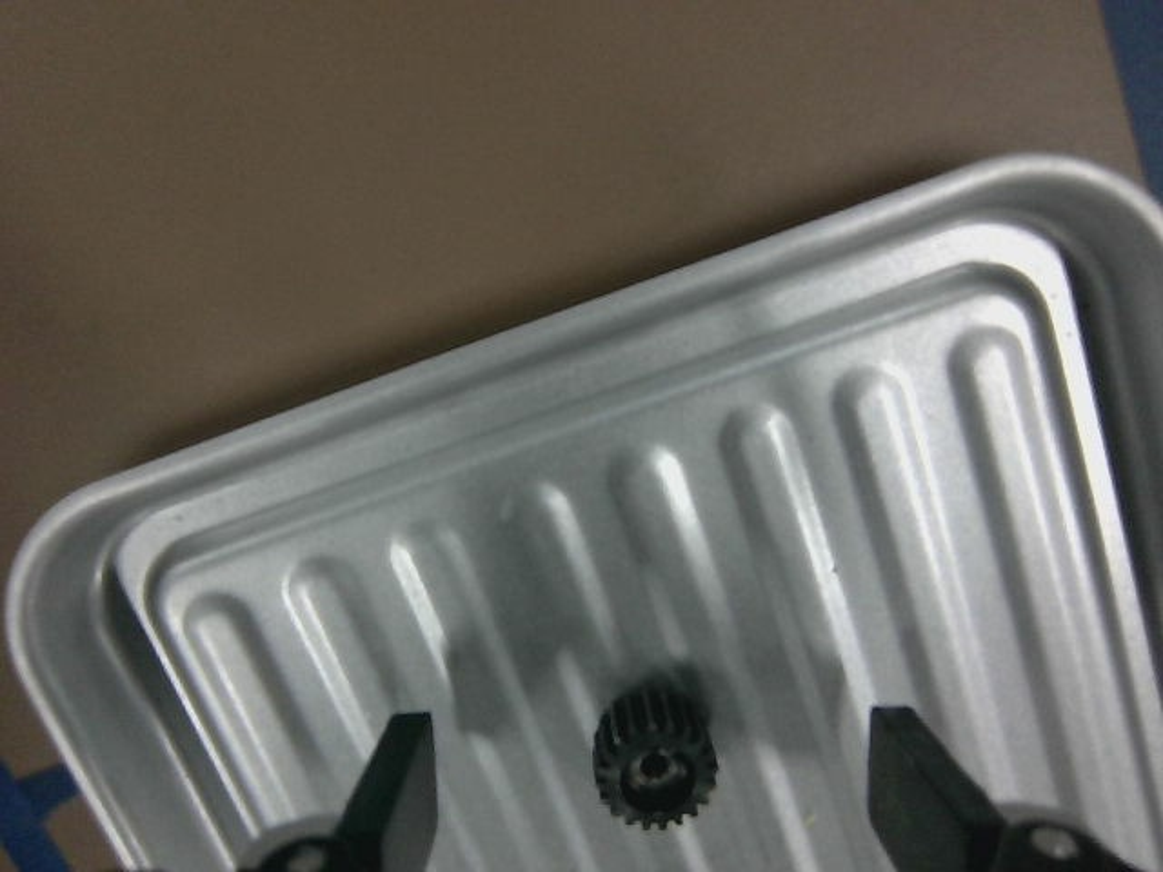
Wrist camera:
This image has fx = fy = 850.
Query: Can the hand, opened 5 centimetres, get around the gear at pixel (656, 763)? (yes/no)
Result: yes
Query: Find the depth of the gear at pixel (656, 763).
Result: The depth is 15.5 centimetres.
